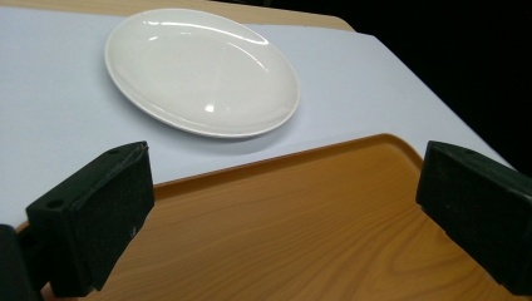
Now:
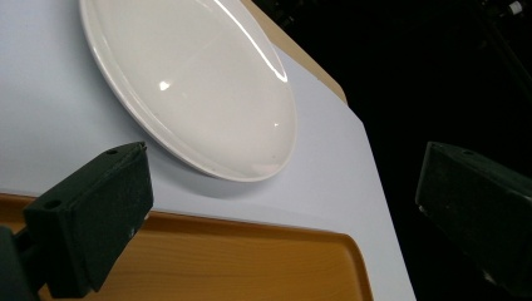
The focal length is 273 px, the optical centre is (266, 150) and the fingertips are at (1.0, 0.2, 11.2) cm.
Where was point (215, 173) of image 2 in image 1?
[242, 134]
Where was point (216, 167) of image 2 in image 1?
[242, 130]
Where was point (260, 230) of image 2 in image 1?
[296, 157]
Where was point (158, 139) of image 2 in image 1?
[191, 130]
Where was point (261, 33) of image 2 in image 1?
[232, 23]
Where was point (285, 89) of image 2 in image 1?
[271, 50]
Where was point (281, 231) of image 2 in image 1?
[315, 151]
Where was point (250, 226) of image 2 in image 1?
[286, 156]
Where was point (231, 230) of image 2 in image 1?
[274, 164]
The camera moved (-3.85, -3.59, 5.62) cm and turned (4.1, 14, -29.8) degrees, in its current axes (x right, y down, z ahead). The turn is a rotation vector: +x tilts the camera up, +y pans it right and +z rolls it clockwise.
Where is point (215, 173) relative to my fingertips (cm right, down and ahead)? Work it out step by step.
In image 1: (242, 134)
Lens distortion: small
Without the rotation = (242, 134) rotated by (-4.1, -14, 29.8) degrees = (182, 125)
Parallax in y = 125 − 173 = -48 px
Pixels from centre = 125 − 150 = -25 px
Depth = (focal length × move down − pixels from centre × move ahead) / parallax = (273 × (-3.59) − (-25) × 5.62) / (-48) = (-980.07 − (-140.5)) / (-48) = -839.57 / (-48) = 17.5 cm
Right of the camera = (x − centre x) × depth / focal length = (215 − 266) × 17.5 / 273 = -3.3 cm
Down from the camera = (y − centre y) × depth / focal length = (173 − 150) × 17.5 / 273 = 1.5 cm
From the fingertips = (right, down, depth) − fingertips = (-3.3, 1.5, 17.5) − (1.0, 0.2, 11.2) = (-4.3, 1.3, 6.3) cm
Between the fingers? no
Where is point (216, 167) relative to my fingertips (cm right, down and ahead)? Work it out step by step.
In image 1: (242, 130)
Lens distortion: small
Without the rotation = (242, 130) rotated by (-4.1, -14, 29.8) degrees = (184, 121)
Parallax in y = 121 − 167 = -46 px
Pixels from centre = 121 − 150 = -29 px
Depth = (focal length × move down − pixels from centre × move ahead) / parallax = (273 × (-3.59) − (-29) × 5.62) / (-46) = (-980.07 − (-162.98)) / (-46) = -817.09 / (-46) = 17.8 cm
Right of the camera = (x − centre x) × depth / focal length = (216 − 266) × 17.8 / 273 = -3.3 cm
Down from the camera = (y − centre y) × depth / focal length = (167 − 150) × 17.8 / 273 = 1.1 cm
From the fingertips = (right, down, depth) − fingertips = (-3.3, 1.1, 17.8) − (1.0, 0.2, 11.2) = (-4.3, 0.9, 6.6) cm
Between the fingers? no
